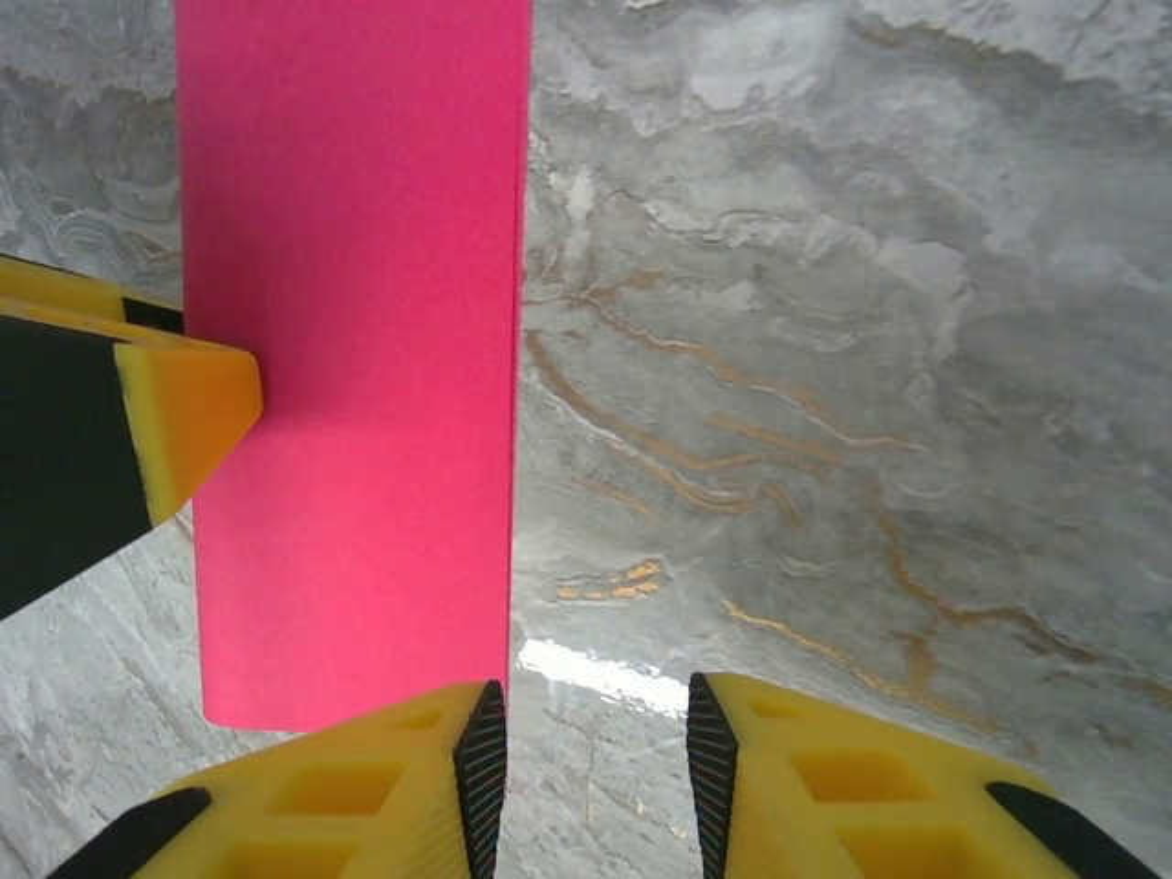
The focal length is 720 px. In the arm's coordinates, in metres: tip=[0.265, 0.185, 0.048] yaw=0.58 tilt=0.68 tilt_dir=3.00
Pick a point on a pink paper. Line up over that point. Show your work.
Pink paper: at (352, 132)
Where the gripper would land: (702, 639)
Gap right in the picture ≈ -0.073 m
Gap up in the picture ≈ 0.100 m
Picture right, in the arm's axes = (cos(yaw), sin(yaw)) = (cos(0.58), sin(0.58)) = (0.836, 0.548)
Picture up, in the arm's axes = (-sin(yaw), cos(yaw)) = (-0.548, 0.836)
Move = gap right × picture right + gap up × picture up = -0.073 × (0.836, 0.548) + 0.100 × (-0.548, 0.836) = (-0.116, 0.044) m
Target = tip + move = (0.265, 0.185) + (-0.116, 0.044) = (0.149, 0.229) m
Distance to move = √((-0.116)² + 0.044²) = 0.124 m
Lined up already (within 0.02 m)? 0.124 ≥ 0.02, so no
